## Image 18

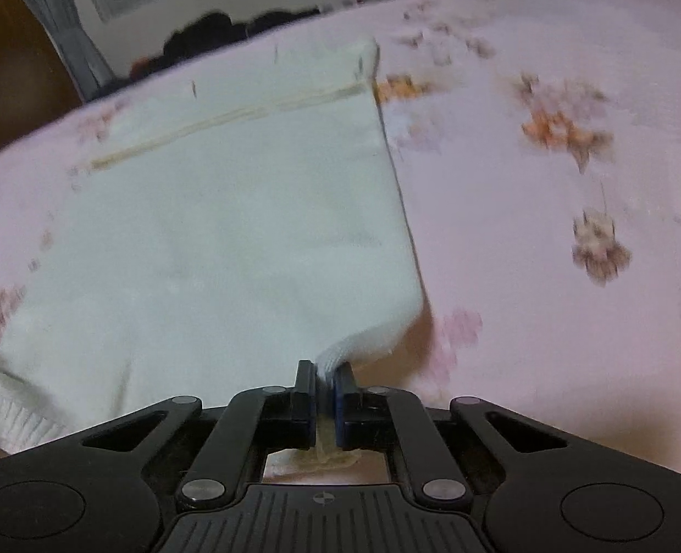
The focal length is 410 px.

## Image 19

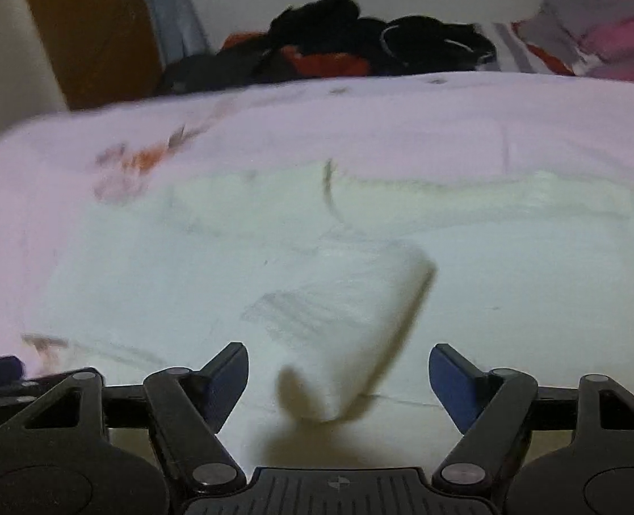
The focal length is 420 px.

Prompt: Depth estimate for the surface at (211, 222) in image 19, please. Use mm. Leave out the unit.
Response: 288

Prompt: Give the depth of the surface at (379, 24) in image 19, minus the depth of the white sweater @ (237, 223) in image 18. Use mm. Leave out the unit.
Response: 805

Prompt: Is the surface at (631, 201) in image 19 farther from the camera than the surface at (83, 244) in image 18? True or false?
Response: False.

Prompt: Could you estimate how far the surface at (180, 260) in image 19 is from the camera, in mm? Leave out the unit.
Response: 266

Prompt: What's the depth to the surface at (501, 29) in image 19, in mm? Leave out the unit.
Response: 1342

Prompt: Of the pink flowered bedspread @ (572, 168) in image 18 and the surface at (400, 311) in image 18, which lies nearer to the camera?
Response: surface at (400, 311) in image 18

